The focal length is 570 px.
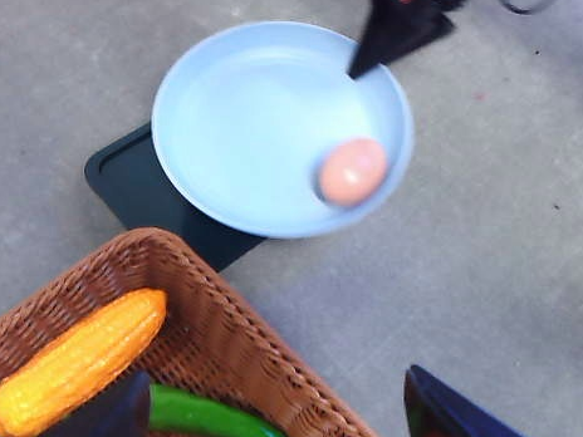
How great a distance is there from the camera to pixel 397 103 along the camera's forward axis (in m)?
0.497

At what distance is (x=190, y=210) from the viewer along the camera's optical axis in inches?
19.50

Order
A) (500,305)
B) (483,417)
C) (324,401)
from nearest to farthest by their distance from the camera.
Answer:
(483,417) → (324,401) → (500,305)

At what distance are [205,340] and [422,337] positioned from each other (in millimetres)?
167

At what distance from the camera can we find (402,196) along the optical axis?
1.670 ft

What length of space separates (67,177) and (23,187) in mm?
39

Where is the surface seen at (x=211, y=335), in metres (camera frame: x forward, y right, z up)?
(0.410, -0.058, -0.085)

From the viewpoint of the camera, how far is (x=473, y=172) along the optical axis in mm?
523

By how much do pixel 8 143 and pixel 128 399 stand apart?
506mm

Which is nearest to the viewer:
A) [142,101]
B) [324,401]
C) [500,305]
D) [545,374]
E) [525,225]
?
[324,401]

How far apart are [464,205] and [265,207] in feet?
0.575

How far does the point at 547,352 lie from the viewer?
43.5cm

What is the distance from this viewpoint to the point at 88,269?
0.402 metres

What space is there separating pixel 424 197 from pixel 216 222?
184 millimetres

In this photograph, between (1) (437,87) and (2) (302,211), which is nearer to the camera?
(2) (302,211)

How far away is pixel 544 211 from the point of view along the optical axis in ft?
1.646

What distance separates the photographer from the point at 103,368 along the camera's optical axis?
377 millimetres

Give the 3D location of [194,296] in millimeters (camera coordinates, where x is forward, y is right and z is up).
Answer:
(410, -71, -57)

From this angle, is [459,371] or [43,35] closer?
[459,371]

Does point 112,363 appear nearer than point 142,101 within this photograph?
Yes

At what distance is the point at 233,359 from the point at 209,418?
47mm

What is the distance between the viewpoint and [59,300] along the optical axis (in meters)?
0.398

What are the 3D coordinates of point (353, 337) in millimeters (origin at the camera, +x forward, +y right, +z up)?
(440, 48, -92)
